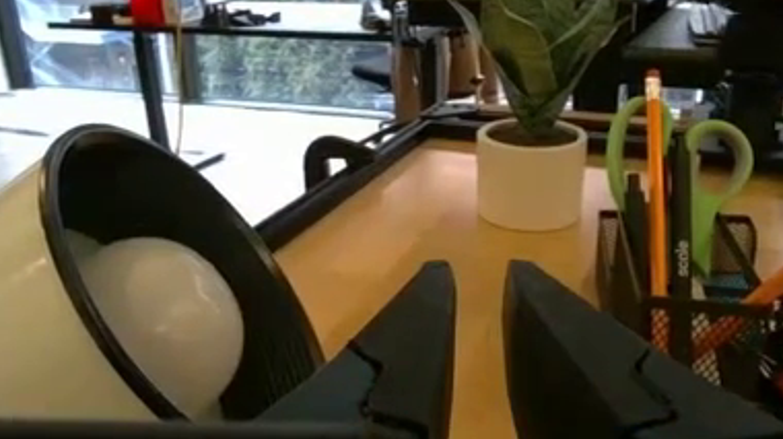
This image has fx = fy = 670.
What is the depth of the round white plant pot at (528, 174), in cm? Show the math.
Physical size ≈ 9.0 cm
Edges: (479, 174), (584, 174)
Size in pixels = 584 - 479 = 105 px
Depth = focal length * physical size / size in pixels = 670 * 9.0 / 105 = 57.4 cm
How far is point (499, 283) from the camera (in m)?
0.491
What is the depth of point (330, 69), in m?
3.474
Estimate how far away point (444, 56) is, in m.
2.247
